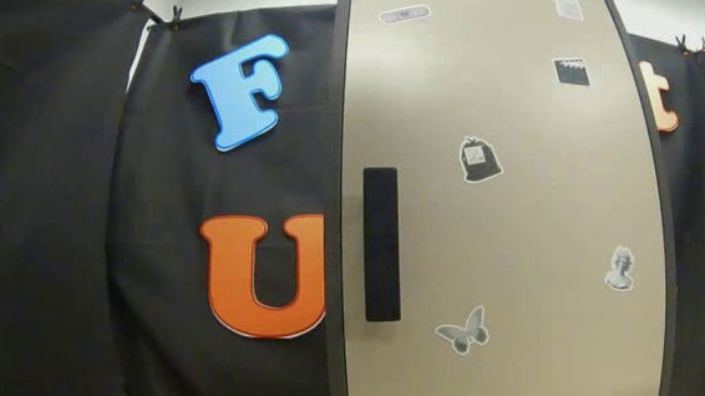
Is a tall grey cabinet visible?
Yes.
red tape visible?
No.
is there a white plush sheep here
No.
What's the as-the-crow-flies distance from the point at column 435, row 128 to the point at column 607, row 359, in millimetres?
In the real scene, the point at column 435, row 128 and the point at column 607, row 359 are separated by 336 millimeters, point to point.
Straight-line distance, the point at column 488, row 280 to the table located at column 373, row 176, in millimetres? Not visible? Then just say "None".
None
